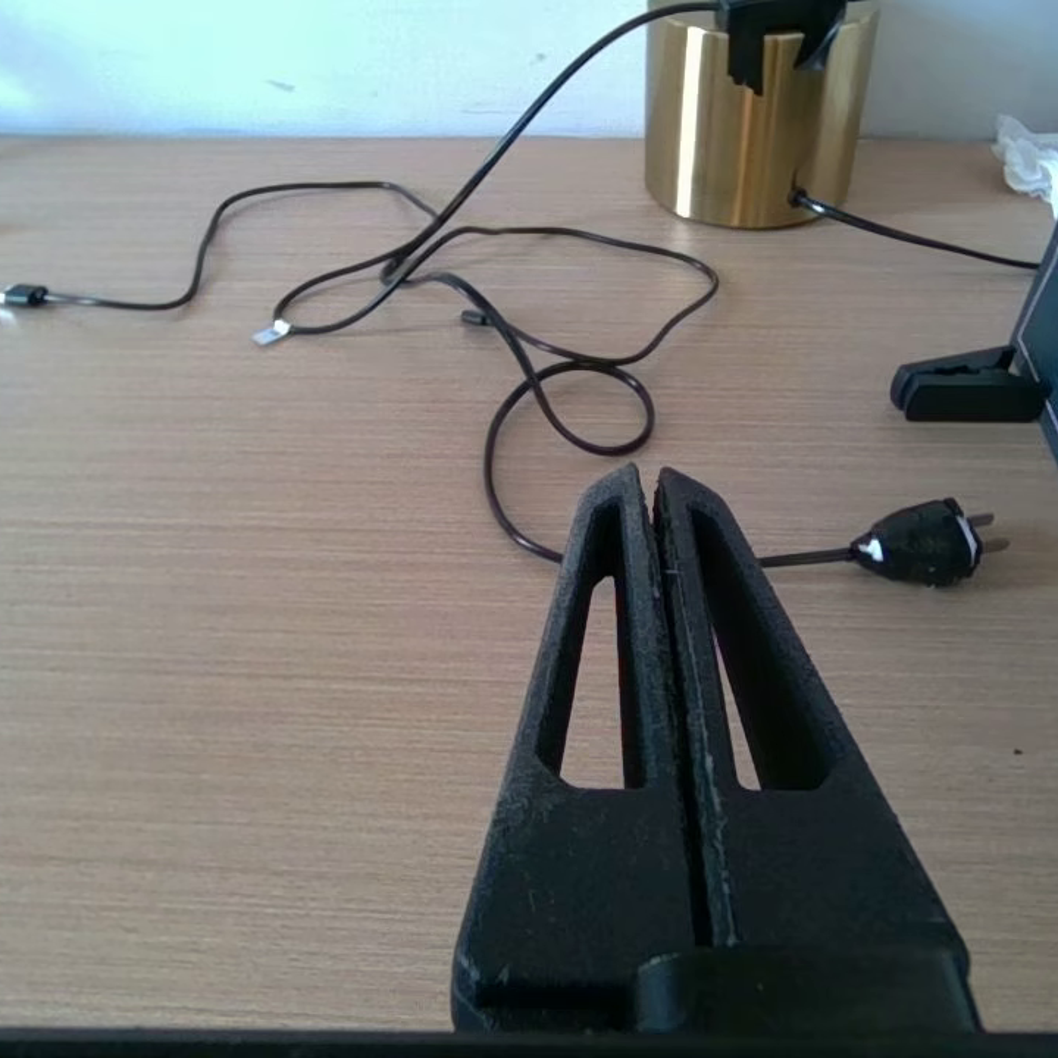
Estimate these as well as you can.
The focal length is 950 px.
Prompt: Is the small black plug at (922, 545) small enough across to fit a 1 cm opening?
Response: no

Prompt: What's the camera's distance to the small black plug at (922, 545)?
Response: about 33.2 cm

